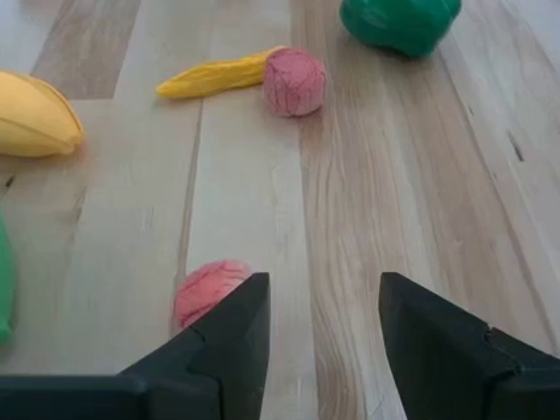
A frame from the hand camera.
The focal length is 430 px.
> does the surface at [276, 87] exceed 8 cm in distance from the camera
yes
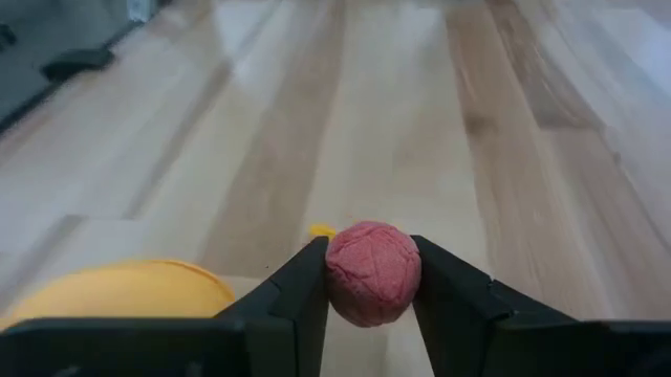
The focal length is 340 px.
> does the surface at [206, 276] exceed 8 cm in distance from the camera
yes
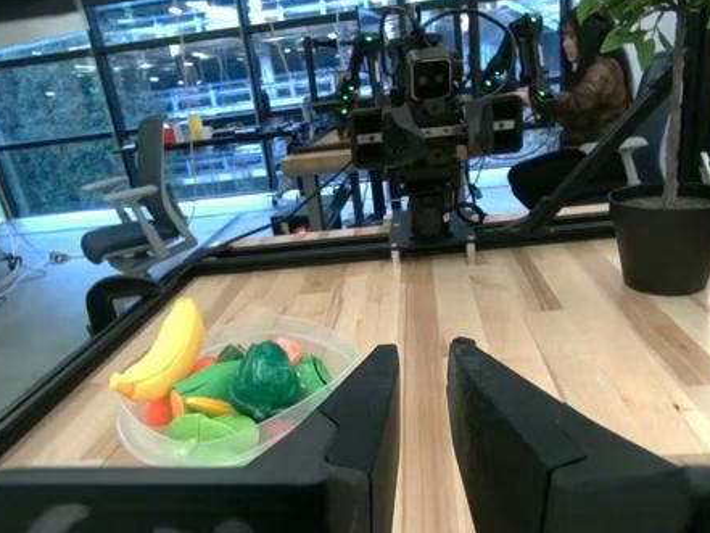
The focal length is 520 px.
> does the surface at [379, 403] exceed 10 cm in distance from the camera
no
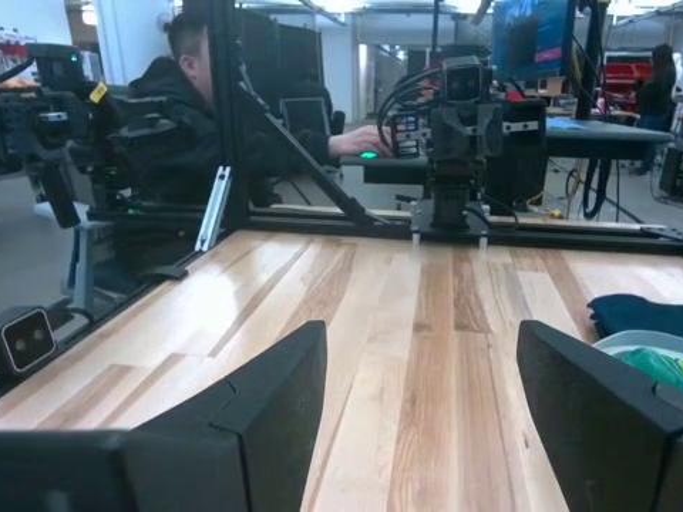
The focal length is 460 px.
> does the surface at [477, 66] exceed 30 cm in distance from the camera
yes
